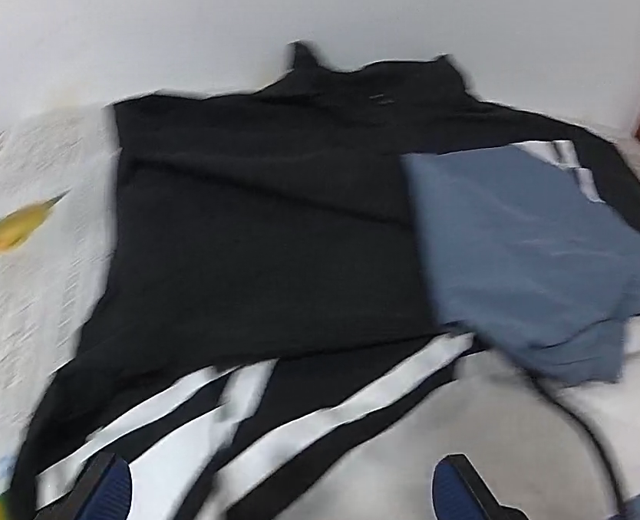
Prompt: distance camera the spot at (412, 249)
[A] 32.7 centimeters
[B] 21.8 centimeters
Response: A

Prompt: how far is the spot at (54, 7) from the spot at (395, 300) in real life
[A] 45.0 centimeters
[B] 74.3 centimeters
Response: A

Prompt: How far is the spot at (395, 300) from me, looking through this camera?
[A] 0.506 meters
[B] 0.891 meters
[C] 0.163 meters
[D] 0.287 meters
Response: D

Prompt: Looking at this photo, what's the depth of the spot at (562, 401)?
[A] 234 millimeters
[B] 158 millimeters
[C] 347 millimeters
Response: A

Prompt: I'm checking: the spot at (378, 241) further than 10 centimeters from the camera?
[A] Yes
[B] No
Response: A

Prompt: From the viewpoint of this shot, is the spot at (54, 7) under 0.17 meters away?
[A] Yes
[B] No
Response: B

